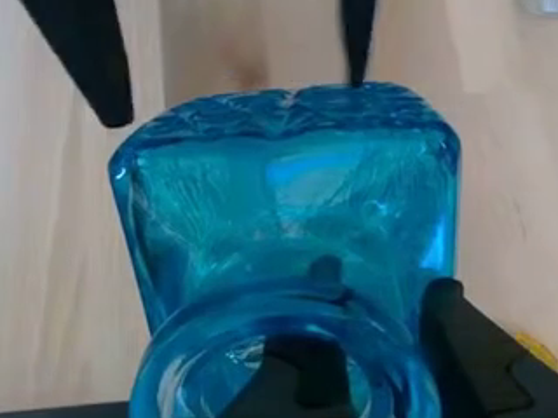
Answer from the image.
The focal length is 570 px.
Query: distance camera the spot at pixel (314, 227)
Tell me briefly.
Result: 10.6 cm from the camera.
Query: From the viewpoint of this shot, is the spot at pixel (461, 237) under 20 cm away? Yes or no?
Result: no
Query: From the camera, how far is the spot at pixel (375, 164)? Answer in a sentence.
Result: It's 10.6 cm away.
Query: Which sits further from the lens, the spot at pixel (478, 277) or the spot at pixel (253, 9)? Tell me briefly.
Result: Farther: the spot at pixel (253, 9)
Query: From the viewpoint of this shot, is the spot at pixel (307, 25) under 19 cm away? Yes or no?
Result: no
